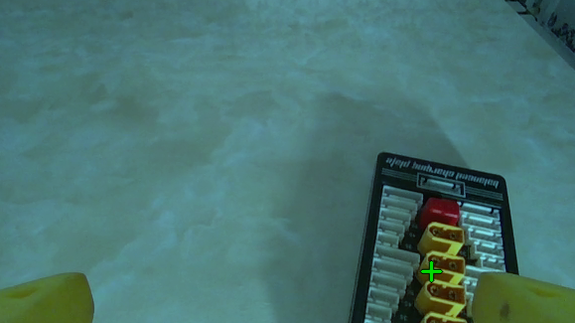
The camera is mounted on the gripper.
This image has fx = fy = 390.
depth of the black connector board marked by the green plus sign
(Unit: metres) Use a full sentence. Relative to the camera, the black connector board marked by the green plus sign sits at a depth of 0.161 m.
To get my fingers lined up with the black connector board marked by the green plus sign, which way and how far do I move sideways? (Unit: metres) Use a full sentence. The side-to-side move that centers the gripper on the black connector board marked by the green plus sign is 0.061 m to the right.
